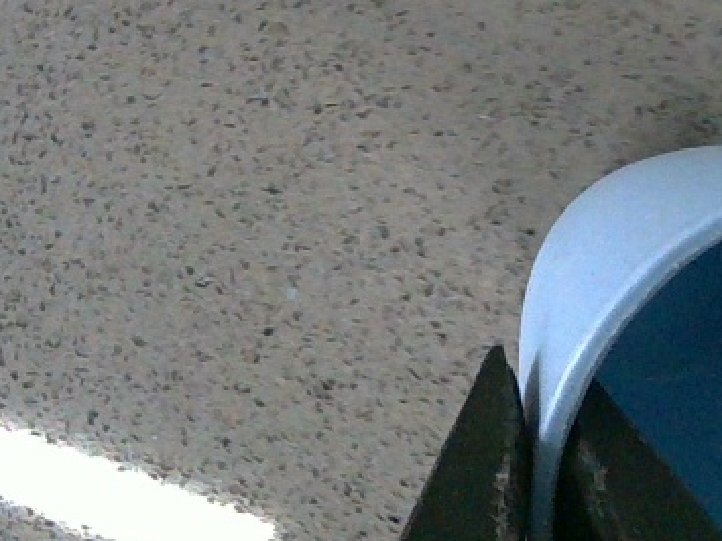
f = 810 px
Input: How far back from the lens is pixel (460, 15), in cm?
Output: 20.0 centimeters.
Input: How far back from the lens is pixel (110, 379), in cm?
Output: 22.8 centimeters.
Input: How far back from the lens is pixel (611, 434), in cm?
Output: 8.1 centimeters.
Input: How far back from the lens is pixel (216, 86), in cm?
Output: 21.4 centimeters.
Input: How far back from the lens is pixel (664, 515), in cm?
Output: 7.1 centimeters.
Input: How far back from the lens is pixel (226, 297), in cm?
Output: 21.8 centimeters.
